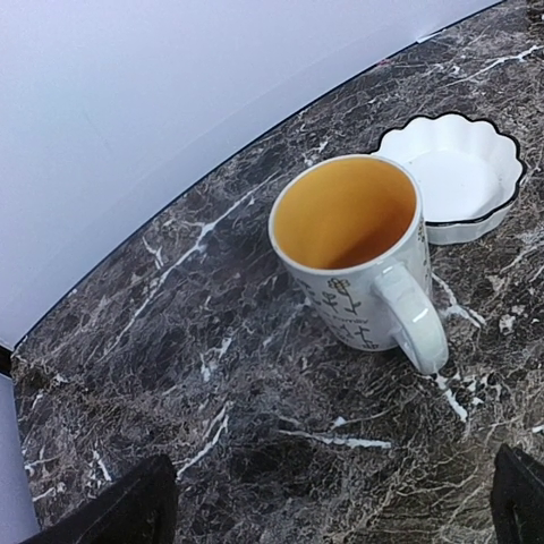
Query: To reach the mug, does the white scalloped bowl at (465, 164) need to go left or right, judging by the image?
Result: left
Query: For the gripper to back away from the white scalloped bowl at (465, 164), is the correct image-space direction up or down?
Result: down
